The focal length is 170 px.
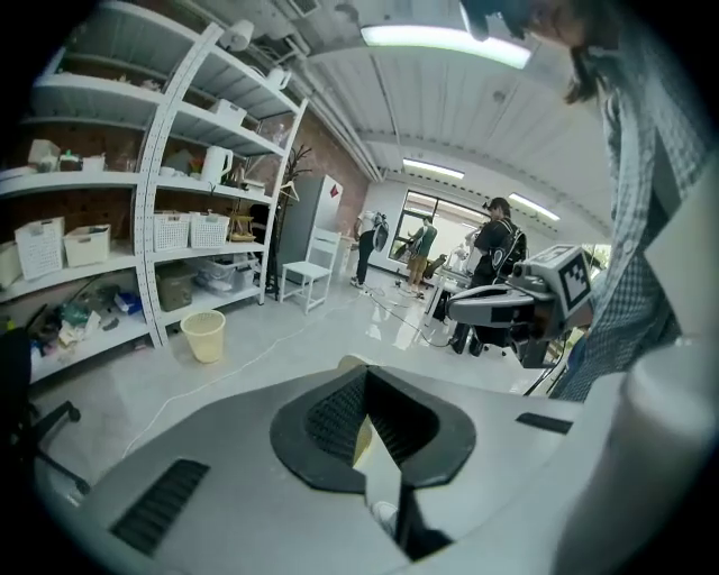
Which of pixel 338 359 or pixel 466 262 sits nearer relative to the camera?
pixel 338 359

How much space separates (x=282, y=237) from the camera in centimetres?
227.8

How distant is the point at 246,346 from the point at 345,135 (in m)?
3.370

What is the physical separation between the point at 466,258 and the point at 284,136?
8.001 feet

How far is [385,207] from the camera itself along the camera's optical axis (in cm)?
477.3

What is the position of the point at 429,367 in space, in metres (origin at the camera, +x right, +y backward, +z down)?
(0.606, -1.422, 0.749)

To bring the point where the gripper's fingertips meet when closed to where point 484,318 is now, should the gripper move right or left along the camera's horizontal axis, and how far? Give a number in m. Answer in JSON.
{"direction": "right", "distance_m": 0.136}

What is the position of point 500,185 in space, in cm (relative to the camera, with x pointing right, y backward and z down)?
(312.3, -292.1, -231.4)

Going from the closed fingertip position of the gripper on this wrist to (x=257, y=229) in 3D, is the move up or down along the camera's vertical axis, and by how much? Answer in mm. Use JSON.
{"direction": "up", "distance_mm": 650}

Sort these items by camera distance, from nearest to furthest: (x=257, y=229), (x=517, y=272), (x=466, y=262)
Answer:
1. (x=517, y=272)
2. (x=257, y=229)
3. (x=466, y=262)

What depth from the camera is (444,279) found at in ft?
6.777

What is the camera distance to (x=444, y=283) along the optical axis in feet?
6.802

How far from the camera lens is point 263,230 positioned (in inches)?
60.95

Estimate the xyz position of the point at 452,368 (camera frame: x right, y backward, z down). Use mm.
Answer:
(865, -1463, 808)

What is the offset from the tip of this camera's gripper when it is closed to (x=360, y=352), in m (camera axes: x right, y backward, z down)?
(-0.041, -1.297, 0.511)

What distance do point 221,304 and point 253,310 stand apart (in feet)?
1.166

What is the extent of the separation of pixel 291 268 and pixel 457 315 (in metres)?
1.716

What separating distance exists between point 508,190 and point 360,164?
3611 mm

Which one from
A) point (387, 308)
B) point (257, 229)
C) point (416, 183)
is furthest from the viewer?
point (416, 183)

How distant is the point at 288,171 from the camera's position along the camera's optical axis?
1737 millimetres

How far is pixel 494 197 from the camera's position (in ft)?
11.809

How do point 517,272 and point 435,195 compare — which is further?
point 435,195

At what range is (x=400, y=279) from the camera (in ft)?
15.415

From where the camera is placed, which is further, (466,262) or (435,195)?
(435,195)

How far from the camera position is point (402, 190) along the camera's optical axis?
454.9cm

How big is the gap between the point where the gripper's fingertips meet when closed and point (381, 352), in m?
1.487

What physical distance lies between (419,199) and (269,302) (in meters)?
4.836
